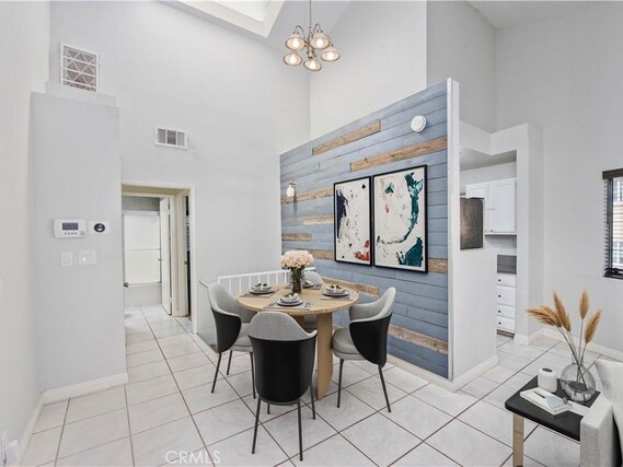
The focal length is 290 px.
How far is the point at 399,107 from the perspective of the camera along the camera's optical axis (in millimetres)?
3117

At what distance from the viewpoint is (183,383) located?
2852 millimetres

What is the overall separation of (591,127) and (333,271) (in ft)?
12.0

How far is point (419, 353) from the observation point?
297cm

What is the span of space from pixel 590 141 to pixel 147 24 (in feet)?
19.8

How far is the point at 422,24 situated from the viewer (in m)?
3.58

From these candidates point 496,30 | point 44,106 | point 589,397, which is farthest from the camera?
point 496,30

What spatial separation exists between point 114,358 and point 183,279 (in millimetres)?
2331

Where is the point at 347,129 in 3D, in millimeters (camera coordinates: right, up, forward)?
(464, 1353, 3790)

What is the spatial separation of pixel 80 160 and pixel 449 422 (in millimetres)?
3872

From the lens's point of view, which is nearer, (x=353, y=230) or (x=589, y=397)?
(x=589, y=397)

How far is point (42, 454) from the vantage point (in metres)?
1.93

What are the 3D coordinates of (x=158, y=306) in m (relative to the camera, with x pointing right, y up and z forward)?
(-3.11, -1.48, 5.82)

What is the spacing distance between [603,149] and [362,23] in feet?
11.8

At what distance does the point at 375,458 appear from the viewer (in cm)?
190

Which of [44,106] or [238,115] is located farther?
[238,115]

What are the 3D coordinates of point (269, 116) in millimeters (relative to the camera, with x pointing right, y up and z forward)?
(-743, 2071, 5124)

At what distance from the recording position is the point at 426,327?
2895 millimetres

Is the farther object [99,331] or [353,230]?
[353,230]

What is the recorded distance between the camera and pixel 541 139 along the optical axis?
4.05 m

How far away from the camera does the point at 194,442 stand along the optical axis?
204 centimetres

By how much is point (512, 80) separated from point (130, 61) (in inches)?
217

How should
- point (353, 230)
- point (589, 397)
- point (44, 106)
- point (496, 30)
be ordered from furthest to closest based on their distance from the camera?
point (496, 30), point (353, 230), point (44, 106), point (589, 397)
